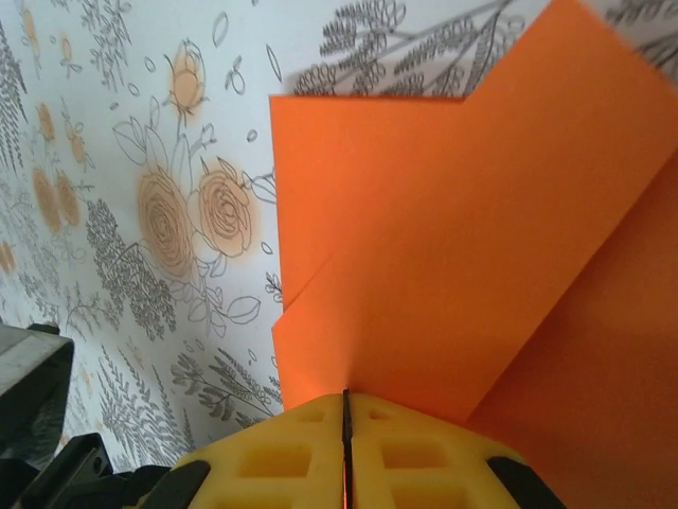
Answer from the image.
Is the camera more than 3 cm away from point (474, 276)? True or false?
True
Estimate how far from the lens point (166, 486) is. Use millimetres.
56 mm
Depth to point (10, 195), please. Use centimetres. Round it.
31 cm
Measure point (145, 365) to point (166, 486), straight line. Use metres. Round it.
0.17 m
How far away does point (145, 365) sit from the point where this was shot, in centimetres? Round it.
21 cm
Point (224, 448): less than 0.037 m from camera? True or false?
False
